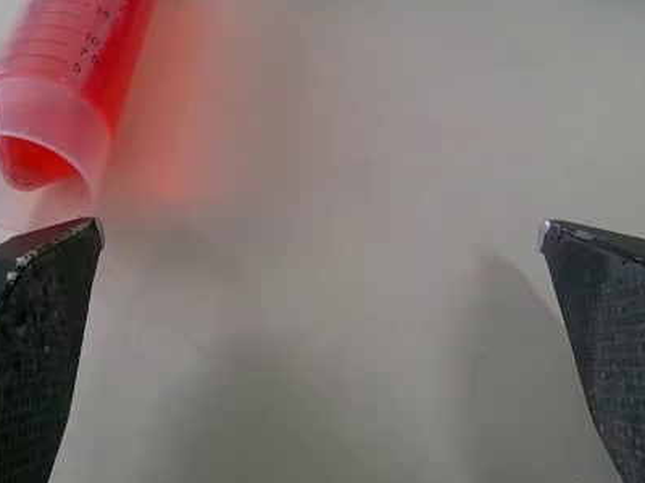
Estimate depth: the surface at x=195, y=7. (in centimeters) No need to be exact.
Roughly 18 centimetres.
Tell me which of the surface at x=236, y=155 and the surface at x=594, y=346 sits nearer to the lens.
The surface at x=594, y=346 is closest.
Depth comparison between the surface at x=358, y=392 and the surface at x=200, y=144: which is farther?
The surface at x=200, y=144 is more distant.
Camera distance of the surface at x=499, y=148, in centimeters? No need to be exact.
Close to 14 centimetres.
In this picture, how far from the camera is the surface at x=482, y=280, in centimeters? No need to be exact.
Maybe 12 centimetres.
